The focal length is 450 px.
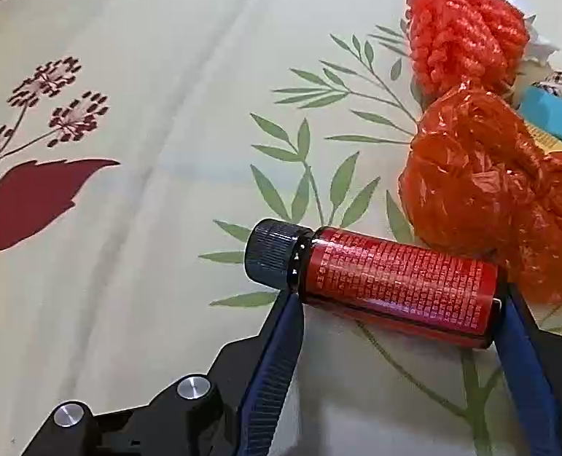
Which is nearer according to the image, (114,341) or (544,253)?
(544,253)

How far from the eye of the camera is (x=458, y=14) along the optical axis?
16.1 cm

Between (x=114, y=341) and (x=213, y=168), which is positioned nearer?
(x=114, y=341)

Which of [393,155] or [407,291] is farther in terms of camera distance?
[393,155]

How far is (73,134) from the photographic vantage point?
0.712 feet

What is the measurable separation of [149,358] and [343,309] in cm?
6.8

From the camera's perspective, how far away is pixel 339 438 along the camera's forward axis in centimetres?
11.6

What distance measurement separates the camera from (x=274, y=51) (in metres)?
0.234

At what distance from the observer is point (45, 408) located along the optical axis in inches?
5.20

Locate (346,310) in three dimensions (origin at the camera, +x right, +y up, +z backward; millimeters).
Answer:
(17, -22, -118)

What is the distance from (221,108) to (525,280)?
154 millimetres

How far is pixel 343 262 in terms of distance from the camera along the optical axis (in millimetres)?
117

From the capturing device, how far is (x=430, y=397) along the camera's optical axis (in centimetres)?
11.8

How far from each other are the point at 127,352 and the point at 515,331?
119mm

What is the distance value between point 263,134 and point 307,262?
0.090 m

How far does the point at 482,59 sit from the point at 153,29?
217 mm

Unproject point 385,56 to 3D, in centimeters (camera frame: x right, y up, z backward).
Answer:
(5.3, 9.1, -21.9)

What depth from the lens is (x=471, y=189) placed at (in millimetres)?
118

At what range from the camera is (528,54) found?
0.190 m

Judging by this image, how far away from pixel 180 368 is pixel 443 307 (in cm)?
8.3

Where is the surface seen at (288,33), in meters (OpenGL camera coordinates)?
(0.000, 0.112, -0.244)

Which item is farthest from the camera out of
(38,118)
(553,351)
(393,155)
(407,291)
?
(38,118)

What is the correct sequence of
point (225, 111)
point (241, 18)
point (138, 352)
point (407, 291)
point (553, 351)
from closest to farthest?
point (553, 351), point (407, 291), point (138, 352), point (225, 111), point (241, 18)
